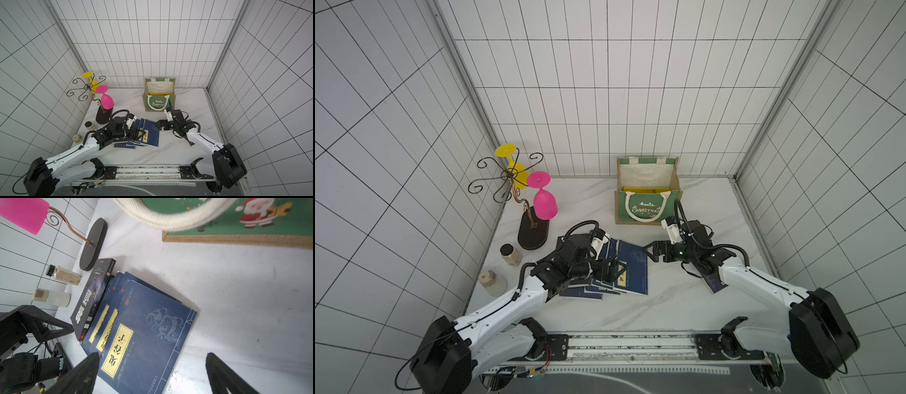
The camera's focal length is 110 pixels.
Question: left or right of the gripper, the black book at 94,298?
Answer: Easy: left.

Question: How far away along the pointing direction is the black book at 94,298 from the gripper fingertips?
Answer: Looks like 182 mm.

